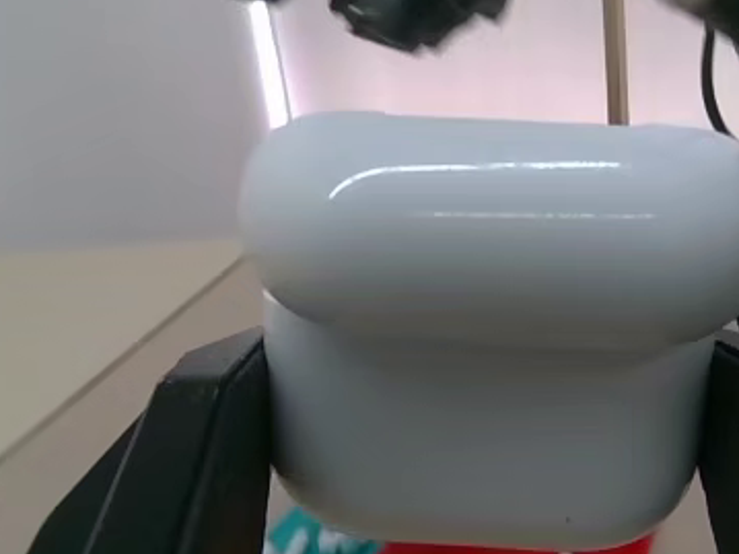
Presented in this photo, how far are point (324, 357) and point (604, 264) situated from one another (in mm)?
32

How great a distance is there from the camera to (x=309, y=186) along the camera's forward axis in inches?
3.02

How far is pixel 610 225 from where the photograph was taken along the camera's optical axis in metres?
0.073

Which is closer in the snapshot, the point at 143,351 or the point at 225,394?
the point at 225,394

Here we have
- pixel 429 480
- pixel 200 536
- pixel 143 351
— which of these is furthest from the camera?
pixel 143 351

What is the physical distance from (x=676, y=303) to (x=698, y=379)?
18 mm

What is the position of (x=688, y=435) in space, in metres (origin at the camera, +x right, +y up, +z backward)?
(0.036, -0.018, -0.088)

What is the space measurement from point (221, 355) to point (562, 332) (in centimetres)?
3.8

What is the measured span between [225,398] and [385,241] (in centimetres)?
2.2

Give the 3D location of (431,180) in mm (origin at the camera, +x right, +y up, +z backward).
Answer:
(6, 9, -76)

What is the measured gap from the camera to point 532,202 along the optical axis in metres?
0.074

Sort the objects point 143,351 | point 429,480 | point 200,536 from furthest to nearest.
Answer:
point 143,351, point 429,480, point 200,536

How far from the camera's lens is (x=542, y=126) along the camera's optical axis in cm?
8.0

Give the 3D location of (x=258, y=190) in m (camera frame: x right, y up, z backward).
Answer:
(-0.011, 0.008, -0.079)

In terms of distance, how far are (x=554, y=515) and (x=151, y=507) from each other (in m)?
0.045

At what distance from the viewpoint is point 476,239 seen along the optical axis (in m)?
0.074

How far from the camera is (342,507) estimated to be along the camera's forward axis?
92 mm

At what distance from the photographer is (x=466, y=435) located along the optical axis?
0.289 feet

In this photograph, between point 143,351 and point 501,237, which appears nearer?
point 501,237

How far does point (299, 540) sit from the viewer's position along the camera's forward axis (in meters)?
0.297

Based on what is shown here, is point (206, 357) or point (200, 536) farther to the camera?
point (206, 357)

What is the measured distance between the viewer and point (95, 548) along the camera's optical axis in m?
0.062

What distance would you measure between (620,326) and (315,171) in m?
0.032
